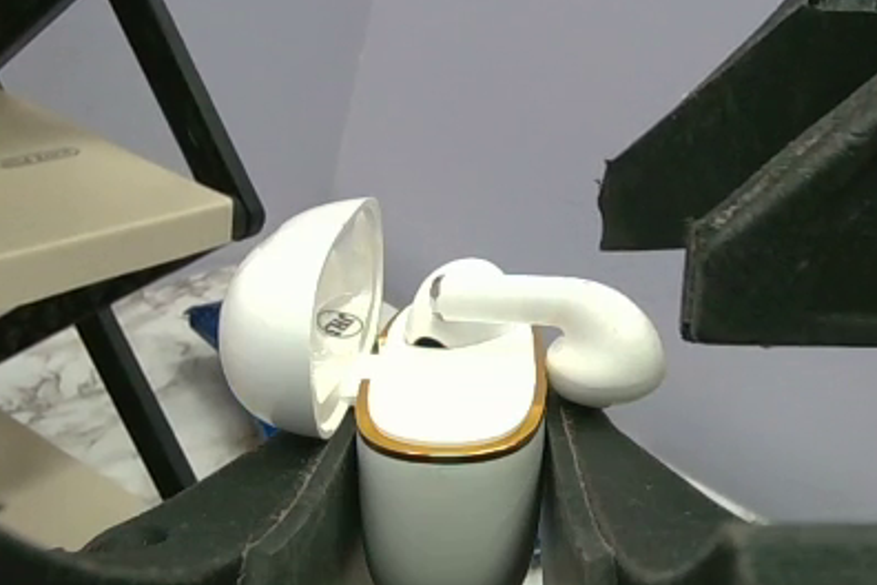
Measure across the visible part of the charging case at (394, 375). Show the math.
Physical size ≈ 5.0 cm
Edge pixels: (284, 223), (530, 562)
Size in the image = √((530 − 284)² + (562 − 223)²) = 419 px
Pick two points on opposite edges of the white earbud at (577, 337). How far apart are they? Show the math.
Physical size ≈ 3.4 cm
Edge pixels: (435, 275), (662, 375)
Size in the image = √((662 − 435)² + (375 − 275)²) = 248 px
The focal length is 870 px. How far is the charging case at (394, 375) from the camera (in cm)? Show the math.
Distance from the camera = focal length × physical size / size in the image = 870 × 5.0 / 419 = 10.4 cm
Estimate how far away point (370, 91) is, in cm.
88.0
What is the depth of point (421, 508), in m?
0.095
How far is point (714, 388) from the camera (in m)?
0.748
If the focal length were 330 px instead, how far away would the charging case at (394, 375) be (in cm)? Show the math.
Distance from the camera = focal length × physical size / size in the image = 330 × 5.0 / 419 = 3.9 cm
